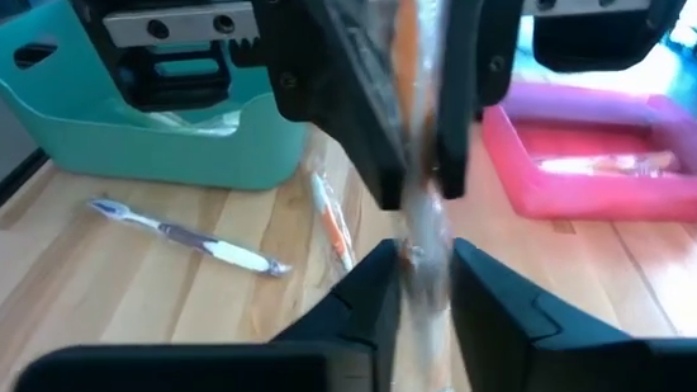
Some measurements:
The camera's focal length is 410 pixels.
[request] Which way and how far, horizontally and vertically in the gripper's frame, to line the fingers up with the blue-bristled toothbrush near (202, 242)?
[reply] left by 6.8 inches, then down by 4.3 inches
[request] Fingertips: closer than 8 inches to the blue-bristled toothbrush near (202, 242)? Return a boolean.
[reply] false
